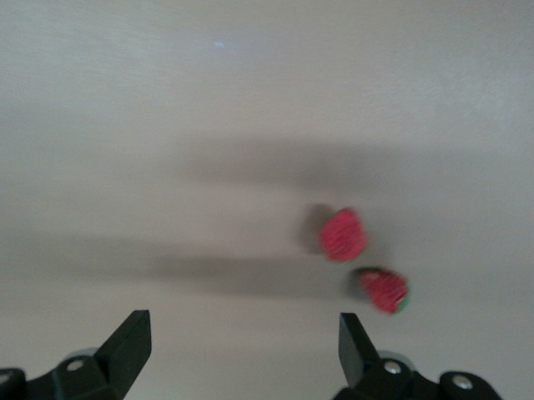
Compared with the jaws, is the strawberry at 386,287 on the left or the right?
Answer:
right
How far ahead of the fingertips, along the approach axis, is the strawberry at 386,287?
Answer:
6.4 cm
